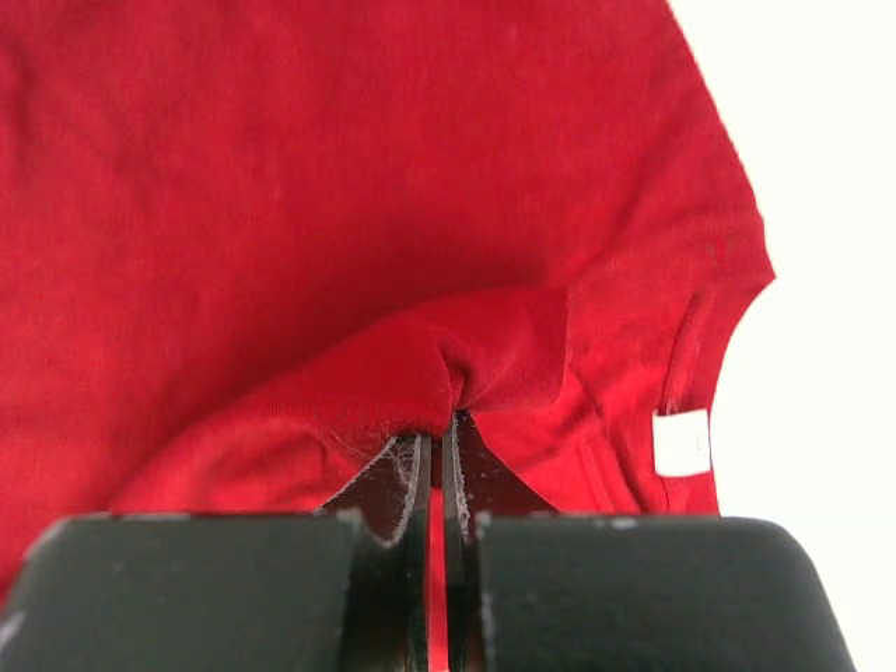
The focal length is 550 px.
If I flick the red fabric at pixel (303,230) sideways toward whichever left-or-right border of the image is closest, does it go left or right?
left
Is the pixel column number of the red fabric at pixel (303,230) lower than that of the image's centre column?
yes
